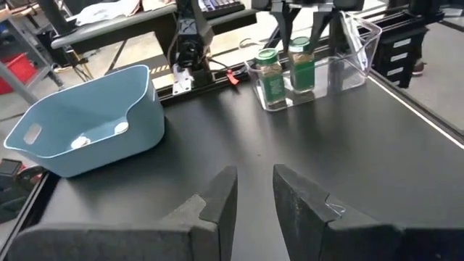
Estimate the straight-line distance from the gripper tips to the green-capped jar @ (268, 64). The green-capped jar @ (268, 64) is located 370 millimeters from the end effector's fingertips.
